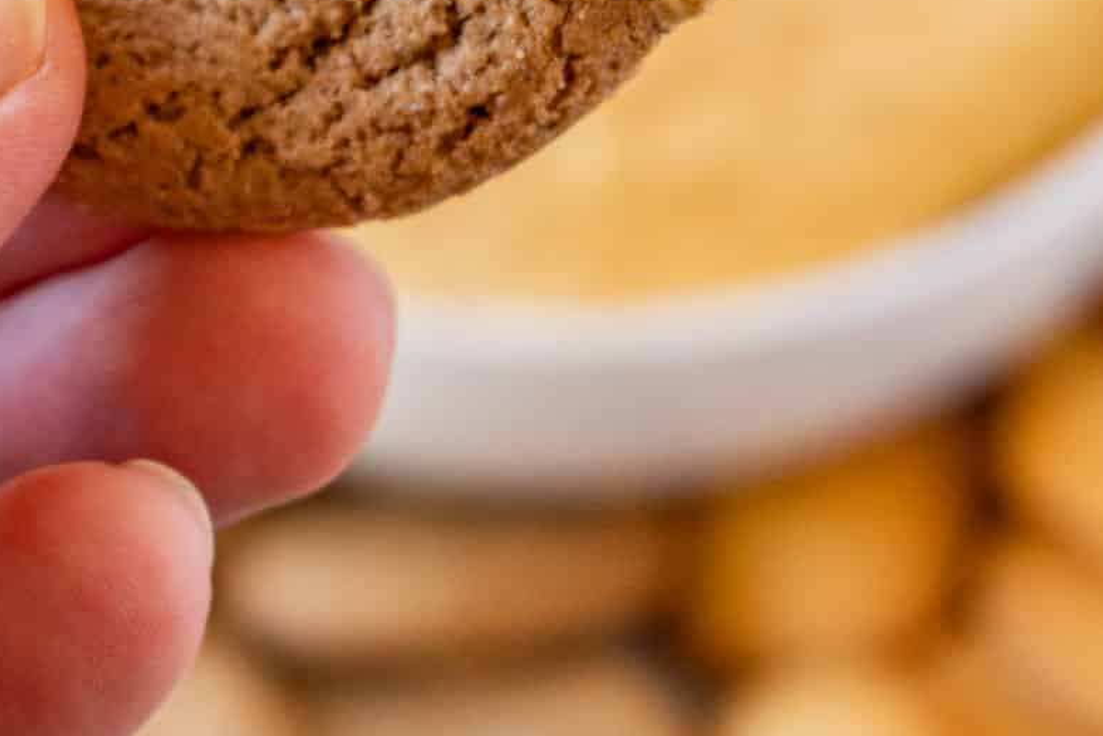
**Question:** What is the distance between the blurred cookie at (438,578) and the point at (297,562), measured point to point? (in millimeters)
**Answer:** I get 13 mm.

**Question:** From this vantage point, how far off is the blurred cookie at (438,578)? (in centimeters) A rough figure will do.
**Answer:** I'd say 35 cm.

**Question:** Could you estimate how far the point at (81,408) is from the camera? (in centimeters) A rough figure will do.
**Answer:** 28 cm from the camera.

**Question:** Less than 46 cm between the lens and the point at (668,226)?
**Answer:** Yes.

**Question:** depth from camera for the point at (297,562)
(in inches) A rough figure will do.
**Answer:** I'd estimate 14 in.

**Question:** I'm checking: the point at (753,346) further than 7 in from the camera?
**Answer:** Yes.

